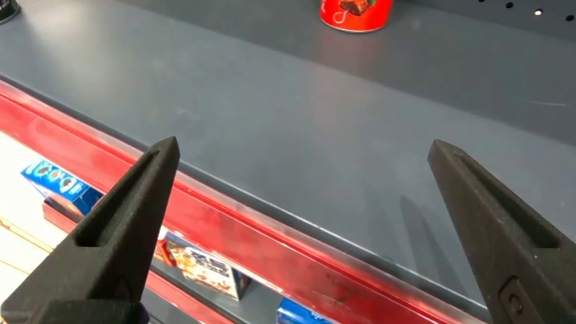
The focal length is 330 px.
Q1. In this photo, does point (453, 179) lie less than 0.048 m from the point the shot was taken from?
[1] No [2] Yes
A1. [1] No

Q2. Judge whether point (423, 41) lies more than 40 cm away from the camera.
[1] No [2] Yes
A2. [1] No

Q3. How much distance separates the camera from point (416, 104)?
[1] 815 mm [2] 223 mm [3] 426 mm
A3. [2] 223 mm

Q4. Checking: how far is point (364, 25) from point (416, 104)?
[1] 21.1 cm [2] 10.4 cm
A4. [2] 10.4 cm

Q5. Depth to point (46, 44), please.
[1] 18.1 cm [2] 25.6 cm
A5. [2] 25.6 cm

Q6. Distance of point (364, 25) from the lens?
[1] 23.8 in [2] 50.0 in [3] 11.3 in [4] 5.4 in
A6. [3] 11.3 in

